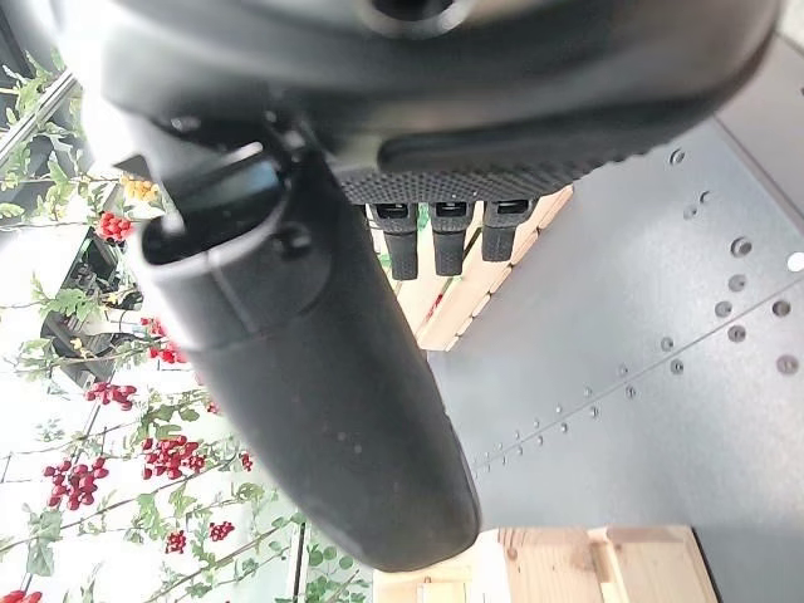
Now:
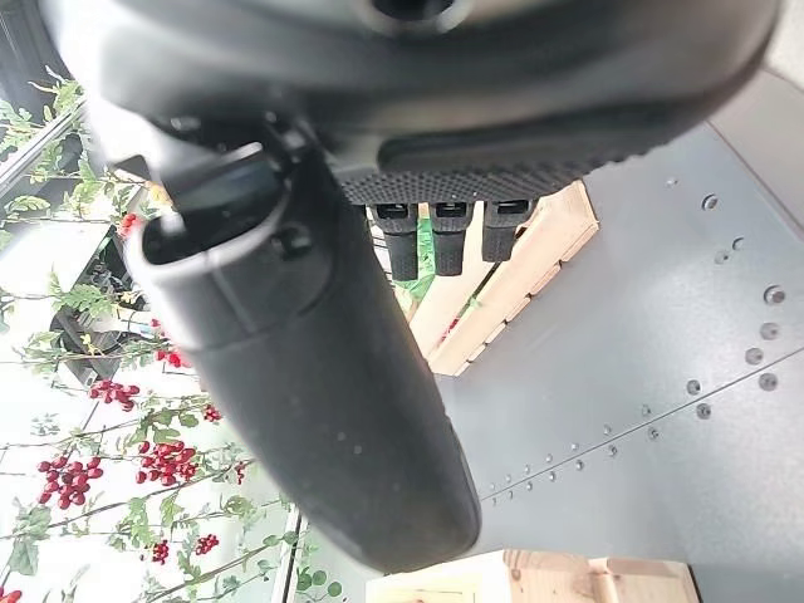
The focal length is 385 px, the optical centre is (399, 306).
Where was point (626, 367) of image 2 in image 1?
[604, 329]
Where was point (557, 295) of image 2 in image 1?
[536, 263]
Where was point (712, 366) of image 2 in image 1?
[684, 322]
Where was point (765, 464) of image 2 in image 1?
[737, 414]
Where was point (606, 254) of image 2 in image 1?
[580, 217]
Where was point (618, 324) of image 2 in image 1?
[595, 287]
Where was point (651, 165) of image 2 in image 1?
hidden
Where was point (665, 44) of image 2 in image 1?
on the gripper
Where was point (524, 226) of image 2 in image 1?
hidden
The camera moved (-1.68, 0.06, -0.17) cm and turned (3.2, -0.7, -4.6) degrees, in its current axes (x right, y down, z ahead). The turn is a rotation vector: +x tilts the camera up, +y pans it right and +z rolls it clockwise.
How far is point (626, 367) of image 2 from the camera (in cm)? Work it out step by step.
In image 1: (604, 329)
Lens distortion: small
Without the rotation = (604, 329) rotated by (-3.2, 0.7, 4.6) degrees = (608, 368)
Parallax in x = 608 - 626 = -18 px
Pixels from centre = 608 - 399 = 209 px
Depth = (focal length × move right - pixels from centre × move ahead) / parallax = (385 × (-1.68) - 209 × (-0.17)) / (-18) = (-646.8 - (-35.53)) / (-18) = -611.27 / (-18) = 34.0 cm
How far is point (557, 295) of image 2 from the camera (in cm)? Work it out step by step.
In image 1: (536, 263)
Lens distortion: small
Without the rotation = (536, 263) rotated by (-3.2, 0.7, 4.6) degrees = (543, 296)
Parallax in x = 543 - 557 = -14 px
Pixels from centre = 543 - 399 = 144 px
Depth = (focal length × move right - pixels from centre × move ahead) / parallax = (385 × (-1.68) - 144 × (-0.17)) / (-14) = (-646.8 - (-24.48)) / (-14) = -622.32 / (-14) = 44.5 cm
